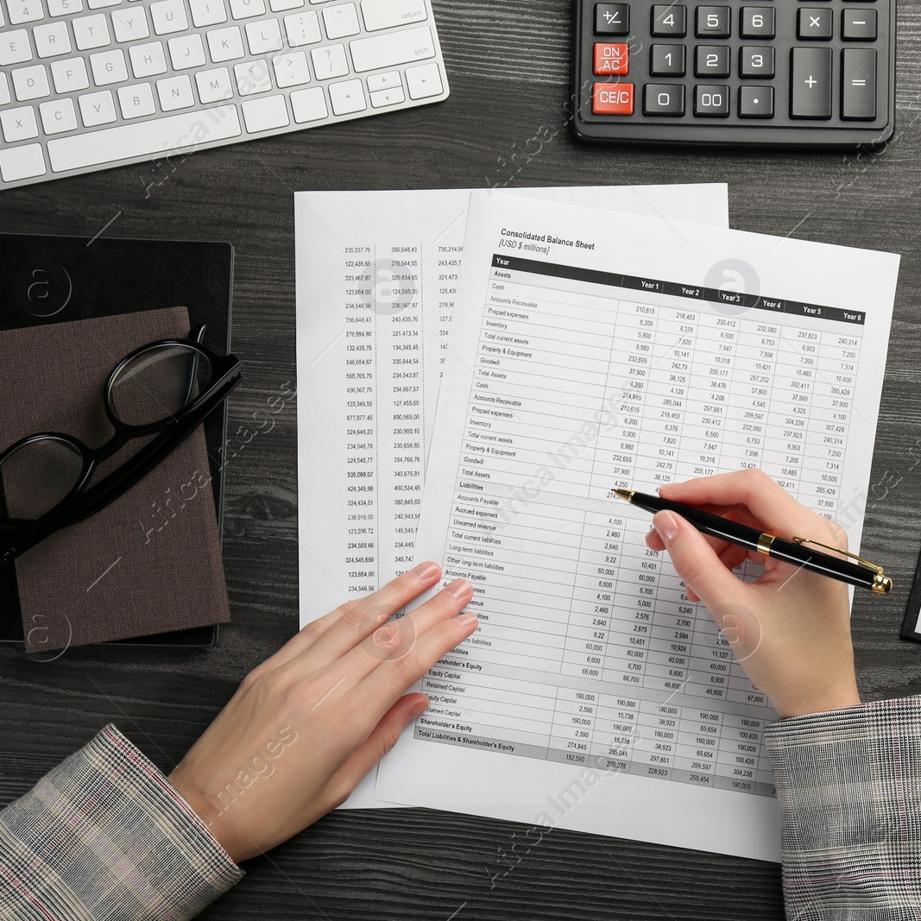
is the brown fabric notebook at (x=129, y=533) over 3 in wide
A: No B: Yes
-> B
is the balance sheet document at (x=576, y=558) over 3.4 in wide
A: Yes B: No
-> A
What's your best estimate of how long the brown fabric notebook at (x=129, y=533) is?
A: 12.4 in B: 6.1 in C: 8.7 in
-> B
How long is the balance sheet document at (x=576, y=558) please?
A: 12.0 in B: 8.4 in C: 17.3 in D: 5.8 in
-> A
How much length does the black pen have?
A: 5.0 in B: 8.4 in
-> A
